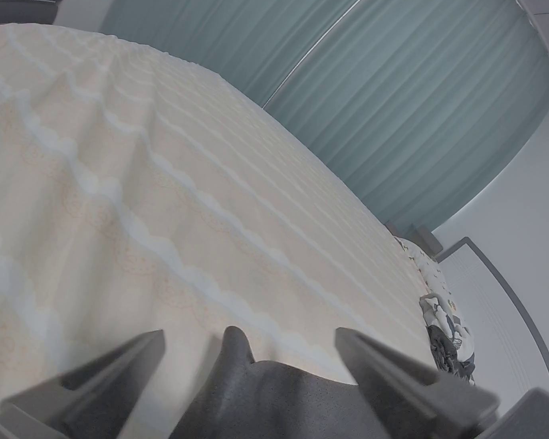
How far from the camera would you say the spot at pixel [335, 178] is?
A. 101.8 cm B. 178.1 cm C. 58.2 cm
A. 101.8 cm
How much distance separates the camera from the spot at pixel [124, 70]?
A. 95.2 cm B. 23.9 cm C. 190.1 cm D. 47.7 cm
B. 23.9 cm
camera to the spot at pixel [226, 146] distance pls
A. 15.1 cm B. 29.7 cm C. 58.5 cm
B. 29.7 cm
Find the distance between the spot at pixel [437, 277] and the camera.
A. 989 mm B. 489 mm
A. 989 mm
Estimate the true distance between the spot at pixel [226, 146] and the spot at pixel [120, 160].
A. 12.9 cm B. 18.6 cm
B. 18.6 cm
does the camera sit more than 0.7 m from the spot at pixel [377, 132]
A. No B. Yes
B. Yes
